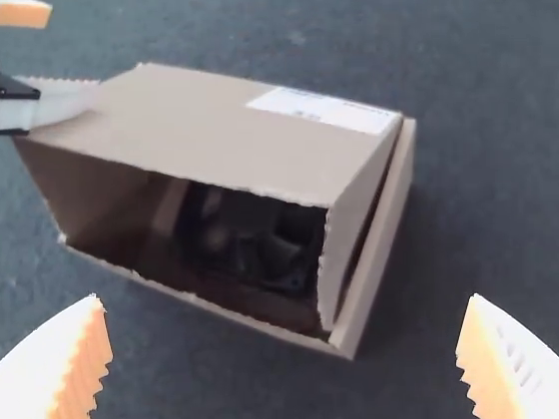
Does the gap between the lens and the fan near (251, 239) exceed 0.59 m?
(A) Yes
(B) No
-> B
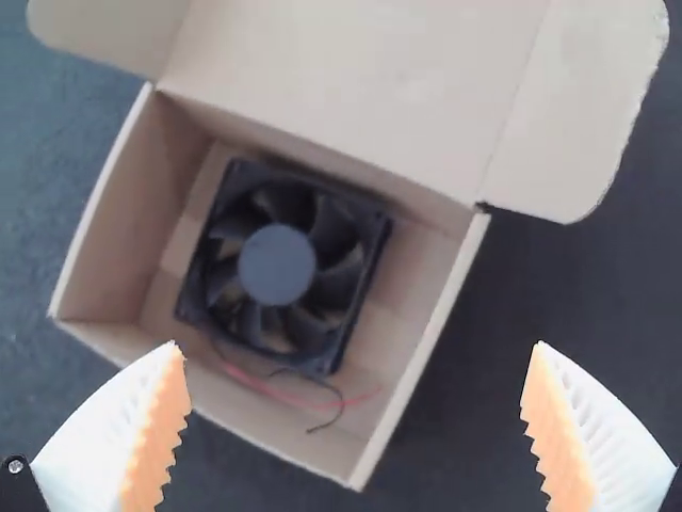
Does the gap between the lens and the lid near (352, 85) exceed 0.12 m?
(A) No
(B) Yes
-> B
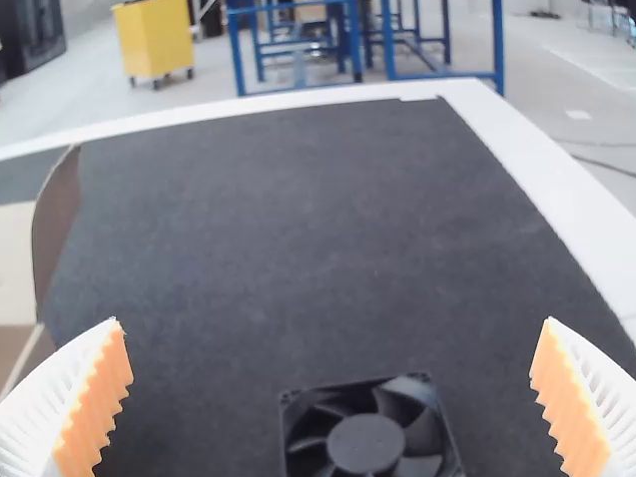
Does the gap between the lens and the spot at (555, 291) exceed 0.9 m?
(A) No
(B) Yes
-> A
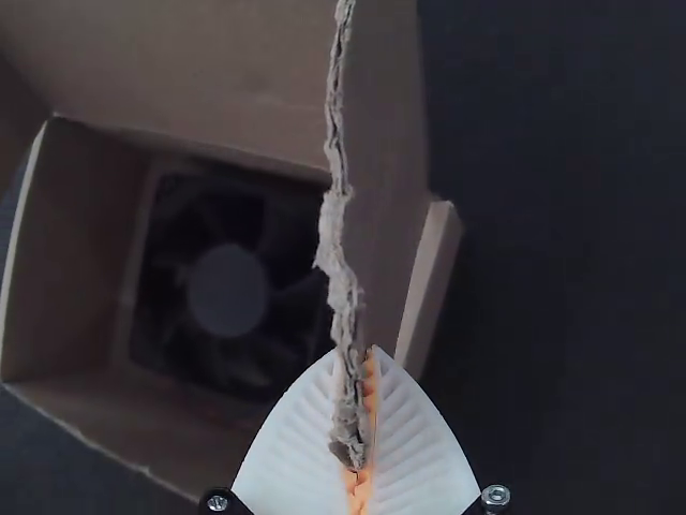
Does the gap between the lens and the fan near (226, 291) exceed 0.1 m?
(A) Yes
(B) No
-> A
